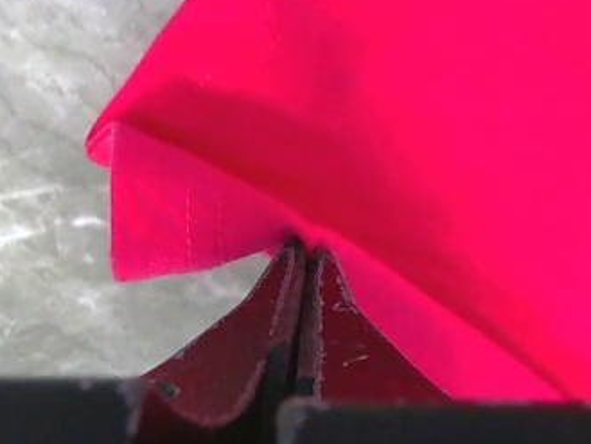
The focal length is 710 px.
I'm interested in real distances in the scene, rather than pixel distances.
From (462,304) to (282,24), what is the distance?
0.319ft

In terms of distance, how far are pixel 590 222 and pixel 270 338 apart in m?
0.129

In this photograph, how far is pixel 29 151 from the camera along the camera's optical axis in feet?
0.585

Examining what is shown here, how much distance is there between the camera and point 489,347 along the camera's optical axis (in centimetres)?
21.1

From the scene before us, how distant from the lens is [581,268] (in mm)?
199

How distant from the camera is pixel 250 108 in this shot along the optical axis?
0.551 ft

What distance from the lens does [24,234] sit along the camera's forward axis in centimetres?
19.2

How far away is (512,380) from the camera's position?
0.217 m

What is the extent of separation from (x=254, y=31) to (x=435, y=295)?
91 millimetres

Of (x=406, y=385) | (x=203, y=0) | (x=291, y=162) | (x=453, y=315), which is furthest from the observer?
(x=453, y=315)

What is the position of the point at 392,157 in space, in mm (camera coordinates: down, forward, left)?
(-17, 177, -25)

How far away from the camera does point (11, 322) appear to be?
0.684 feet

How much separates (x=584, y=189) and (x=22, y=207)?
0.489ft

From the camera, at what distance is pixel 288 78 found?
164mm

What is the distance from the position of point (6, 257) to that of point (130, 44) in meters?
0.072

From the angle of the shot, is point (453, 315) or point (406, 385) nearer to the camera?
point (406, 385)

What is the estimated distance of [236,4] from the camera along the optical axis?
6.12 inches

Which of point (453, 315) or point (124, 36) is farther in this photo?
point (453, 315)

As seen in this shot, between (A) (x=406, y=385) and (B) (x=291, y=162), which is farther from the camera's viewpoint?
(B) (x=291, y=162)

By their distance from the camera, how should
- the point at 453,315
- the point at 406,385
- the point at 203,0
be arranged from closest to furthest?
the point at 406,385 → the point at 203,0 → the point at 453,315

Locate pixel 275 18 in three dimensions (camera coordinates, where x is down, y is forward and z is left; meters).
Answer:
(-0.046, 0.157, 0.004)

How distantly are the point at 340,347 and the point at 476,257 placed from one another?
113 millimetres

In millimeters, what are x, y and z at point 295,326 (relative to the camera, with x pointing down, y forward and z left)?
(15, 102, 0)
